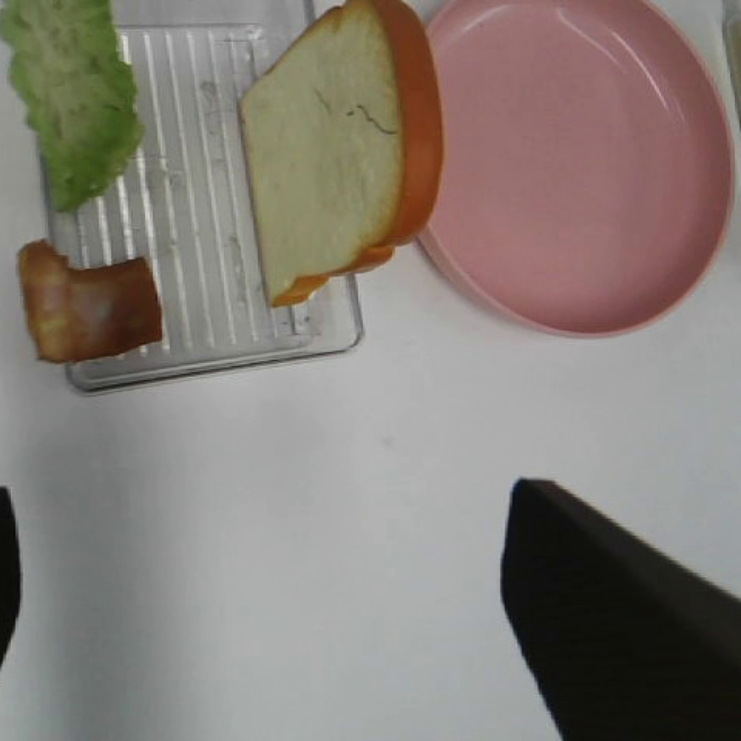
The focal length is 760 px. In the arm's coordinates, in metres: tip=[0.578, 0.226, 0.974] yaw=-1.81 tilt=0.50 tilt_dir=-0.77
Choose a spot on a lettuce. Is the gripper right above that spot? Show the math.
Lettuce: pixel (68, 76)
Spot straight below the gripper: (105, 435)
Offset right in the image ≈ -0.022 m
Offset up in the image ≈ 0.163 m
Image right, in the arm's axes = (cos(yaw), sin(yaw)) = (cos(-1.81), sin(-1.81)) = (-0.237, -0.972)
Image up, in the arm's axes = (-sin(yaw), cos(yaw)) = (0.972, -0.237)
Move = offset right × image right + offset up × image up = -0.022 × (-0.237, -0.972) + 0.163 × (0.972, -0.237) = (0.164, -0.017) m
Goal = tip + move = (0.578, 0.226) + (0.164, -0.017) = (0.742, 0.209) m
Length of the move = √(0.164² + (-0.017)²) = 0.165 m
Lined up (within 0.02 m)? 0.165 ≥ 0.02, so no
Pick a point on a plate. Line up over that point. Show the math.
Plate: pixel (582, 209)
Spot straight below the gripper: (105, 435)
Offset right in the image ≈ 0.266 m
Offset up in the image ≈ 0.129 m
Image right, in the arm's axes = (cos(yaw), sin(yaw)) = (cos(-1.81), sin(-1.81)) = (-0.237, -0.972)
Image up, in the arm's axes = (-sin(yaw), cos(yaw)) = (0.972, -0.237)
Move = offset right × image right + offset up × image up = 0.266 × (-0.237, -0.972) + 0.129 × (0.972, -0.237) = (0.062, -0.289) m
Goal = tip + move = (0.578, 0.226) + (0.062, -0.289) = (0.640, -0.063) m
Length of the move = √(0.062² + (-0.289)²) = 0.296 m
Already lined up (within 0.02 m)? 0.296 ≥ 0.02, so no
